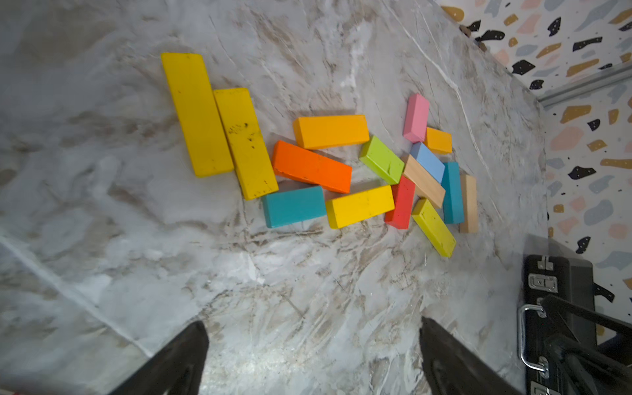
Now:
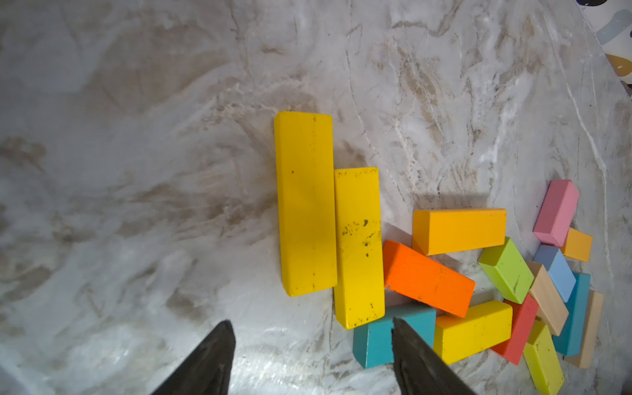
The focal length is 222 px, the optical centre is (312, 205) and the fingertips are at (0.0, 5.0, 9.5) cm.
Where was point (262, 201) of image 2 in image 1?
[167, 120]
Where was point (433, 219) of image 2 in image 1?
[301, 121]
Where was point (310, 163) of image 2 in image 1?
[192, 86]
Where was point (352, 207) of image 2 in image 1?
[232, 115]
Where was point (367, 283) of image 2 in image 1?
[258, 166]
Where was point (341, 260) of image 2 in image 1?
[233, 151]
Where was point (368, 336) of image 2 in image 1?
[268, 205]
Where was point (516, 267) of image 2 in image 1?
[386, 156]
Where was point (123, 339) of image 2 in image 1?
[79, 217]
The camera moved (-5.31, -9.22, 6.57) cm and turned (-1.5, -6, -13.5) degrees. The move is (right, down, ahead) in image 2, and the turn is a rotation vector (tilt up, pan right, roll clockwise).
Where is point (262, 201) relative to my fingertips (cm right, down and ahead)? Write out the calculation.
In image 1: (167, 120)
Lens distortion: small
With the camera's turn undone = (167, 120) rotated by (1.5, 6, 13.5) degrees = (219, 91)
Parallax in y = 91 − 201 = -110 px
Pixels from centre = 91 − 205 = -114 px
Depth = (focal length × move down − pixels from centre × move ahead) ÷ parallax = (222 × (-9.22) − (-114) × 6.57) ÷ (-110) = (-2046.84 − (-748.98)) ÷ (-110) = -1297.86 ÷ (-110) = 11.8 cm
Right of the camera = (x − centre x) × depth ÷ focal length = (262 − 312) × 11.8 ÷ 222 = -2.7 cm
Down from the camera = (y − centre y) × depth ÷ focal length = (201 − 205) × 11.8 ÷ 222 = -0.2 cm
Offset = (right, down, depth) − fingertips = (-2.7, -0.2, 11.8) − (0.0, 5.0, 9.5) = (-2.7, -5.2, 2.3) cm
Between the fingers? no
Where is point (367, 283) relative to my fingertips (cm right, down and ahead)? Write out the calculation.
In image 1: (258, 166)
Lens distortion: small
With the camera's turn undone = (258, 166) rotated by (1.5, 6, 13.5) degrees = (293, 152)
Parallax in y = 152 − 283 = -131 px
Pixels from centre = 152 − 205 = -53 px
Depth = (focal length × move down − pixels from centre × move ahead) ÷ parallax = (222 × (-9.22) − (-53) × 6.57) ÷ (-131) = (-2046.84 − (-348.21)) ÷ (-131) = -1698.63 ÷ (-131) = 13.0 cm
Right of the camera ≈ 3.2 cm
Down from the camera ≈ 4.3 cm
Offset = (right, down, depth) − fingertips = (3.2, 4.3, 13.0) − (0.0, 5.0, 9.5) = (3.2, -0.7, 3.5) cm
Between the fingers? no
